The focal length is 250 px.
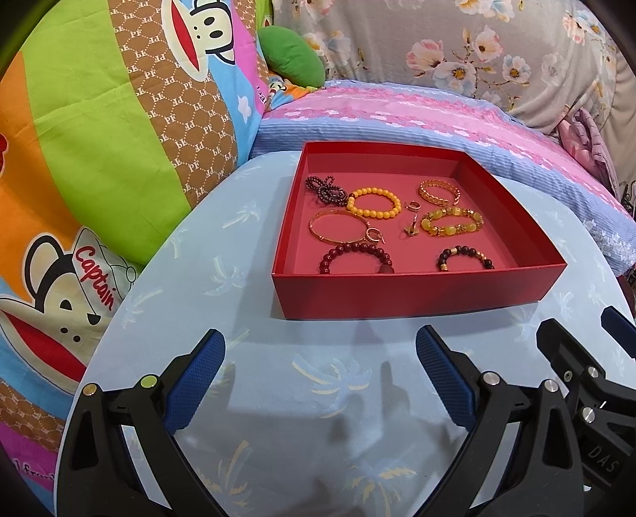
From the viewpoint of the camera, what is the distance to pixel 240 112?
35.9 centimetres

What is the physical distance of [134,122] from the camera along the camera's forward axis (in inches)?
7.55

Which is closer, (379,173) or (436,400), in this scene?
(436,400)

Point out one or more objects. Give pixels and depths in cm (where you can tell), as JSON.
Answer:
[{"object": "round light-blue table", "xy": [278, 397], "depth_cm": 13.4}, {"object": "gold cuff", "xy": [439, 191], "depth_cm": 29.8}, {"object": "yellow bead bracelet", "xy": [373, 204]}, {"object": "amber bead bracelet", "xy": [453, 221]}, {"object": "red box", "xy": [417, 292], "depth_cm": 14.5}, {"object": "thin gold bangle", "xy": [340, 226]}]

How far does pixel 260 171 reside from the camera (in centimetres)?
35.6

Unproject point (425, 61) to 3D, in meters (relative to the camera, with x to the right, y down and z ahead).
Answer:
(0.495, -0.906, 0.766)

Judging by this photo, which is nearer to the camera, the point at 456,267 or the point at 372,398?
the point at 372,398

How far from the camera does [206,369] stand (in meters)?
0.085

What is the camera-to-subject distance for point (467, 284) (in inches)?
5.51

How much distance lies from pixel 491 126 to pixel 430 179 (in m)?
0.548

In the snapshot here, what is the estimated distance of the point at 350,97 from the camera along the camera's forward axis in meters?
0.657

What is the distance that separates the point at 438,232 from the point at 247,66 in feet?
1.632

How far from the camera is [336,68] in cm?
91.0

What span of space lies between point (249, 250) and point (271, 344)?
4.04 inches

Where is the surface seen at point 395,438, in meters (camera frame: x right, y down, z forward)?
(0.046, 0.107, 0.111)

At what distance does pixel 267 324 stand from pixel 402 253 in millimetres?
134

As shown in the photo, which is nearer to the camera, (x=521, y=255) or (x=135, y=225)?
(x=521, y=255)

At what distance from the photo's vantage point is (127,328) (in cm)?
16.4
